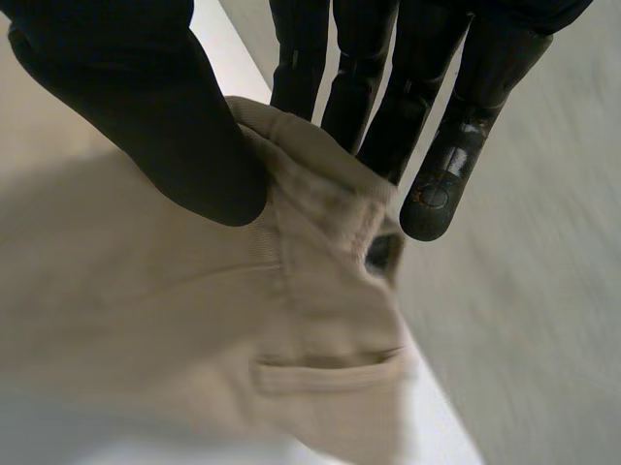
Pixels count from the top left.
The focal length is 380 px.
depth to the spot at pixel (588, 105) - 497 mm
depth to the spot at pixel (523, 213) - 539 mm
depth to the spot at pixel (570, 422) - 528 mm
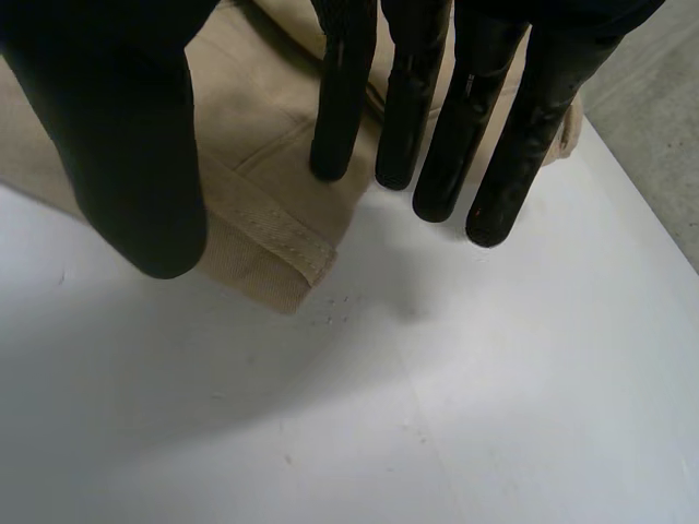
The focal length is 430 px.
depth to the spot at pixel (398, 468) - 134 mm
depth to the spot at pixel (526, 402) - 189 mm
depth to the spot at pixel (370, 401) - 141 mm
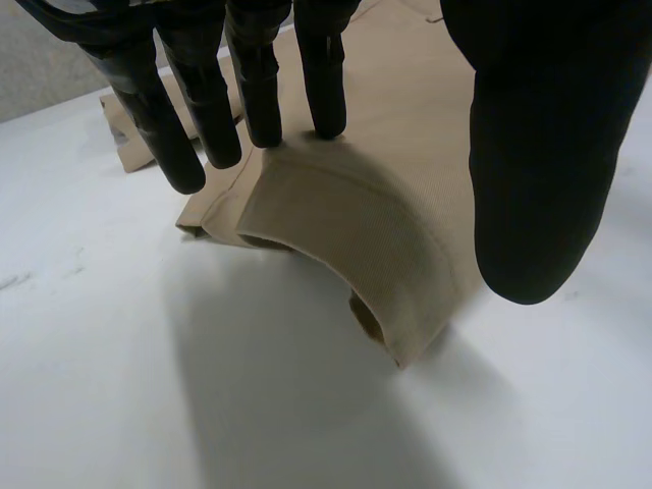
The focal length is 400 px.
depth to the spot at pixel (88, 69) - 680 mm
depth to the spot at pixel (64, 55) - 656 mm
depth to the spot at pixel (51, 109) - 661 mm
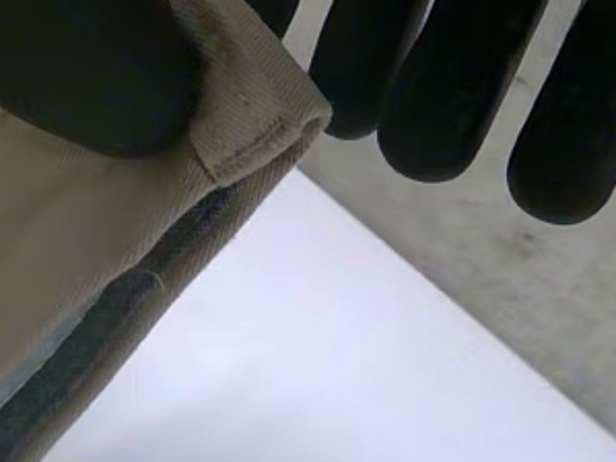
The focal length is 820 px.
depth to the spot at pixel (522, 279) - 623 mm
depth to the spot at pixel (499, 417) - 536 mm
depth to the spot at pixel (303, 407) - 429 mm
